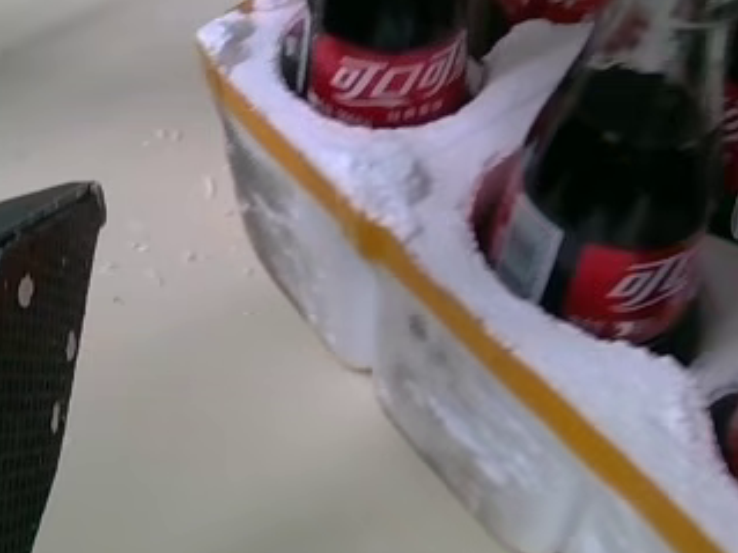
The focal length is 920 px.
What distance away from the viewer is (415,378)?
27.1cm

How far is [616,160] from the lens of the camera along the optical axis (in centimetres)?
20.5

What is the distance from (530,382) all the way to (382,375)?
3.15 inches

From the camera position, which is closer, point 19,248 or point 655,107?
point 19,248

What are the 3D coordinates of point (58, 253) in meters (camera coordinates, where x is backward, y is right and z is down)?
(-0.085, -0.030, -0.002)

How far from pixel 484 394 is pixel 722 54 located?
100mm

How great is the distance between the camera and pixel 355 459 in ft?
1.003

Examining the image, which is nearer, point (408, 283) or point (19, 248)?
point (19, 248)

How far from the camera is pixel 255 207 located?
0.305 m

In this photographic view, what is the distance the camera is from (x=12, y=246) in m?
0.074

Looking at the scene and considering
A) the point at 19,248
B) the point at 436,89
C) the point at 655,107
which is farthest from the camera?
the point at 436,89

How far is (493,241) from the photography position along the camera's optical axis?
0.244m

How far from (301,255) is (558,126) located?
0.109m

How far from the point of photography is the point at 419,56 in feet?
0.858

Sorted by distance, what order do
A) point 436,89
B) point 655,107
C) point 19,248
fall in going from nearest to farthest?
point 19,248 < point 655,107 < point 436,89

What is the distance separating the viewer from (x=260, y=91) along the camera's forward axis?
267 mm

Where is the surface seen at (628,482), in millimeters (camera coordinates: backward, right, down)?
(-207, 55, 43)

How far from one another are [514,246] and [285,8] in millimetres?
116

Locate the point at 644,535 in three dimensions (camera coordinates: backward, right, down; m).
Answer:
(-0.214, 0.060, 0.056)

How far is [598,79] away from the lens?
200 mm

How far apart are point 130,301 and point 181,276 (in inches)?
0.85

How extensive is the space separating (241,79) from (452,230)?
8.1 cm
